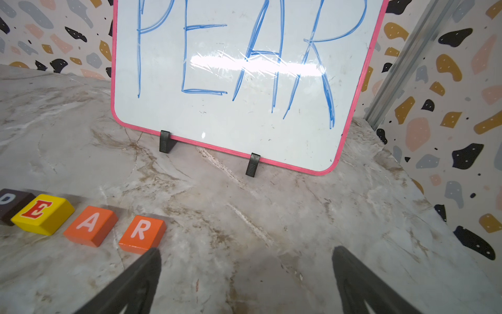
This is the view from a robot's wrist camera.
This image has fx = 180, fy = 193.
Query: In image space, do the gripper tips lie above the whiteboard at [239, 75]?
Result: no
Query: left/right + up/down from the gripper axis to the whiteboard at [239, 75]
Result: 0.013 m to the left / 0.072 m up
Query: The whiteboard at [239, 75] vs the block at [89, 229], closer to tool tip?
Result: the block
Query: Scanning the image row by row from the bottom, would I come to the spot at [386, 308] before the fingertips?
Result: yes
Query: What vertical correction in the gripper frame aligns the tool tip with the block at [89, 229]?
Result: 0.048 m down
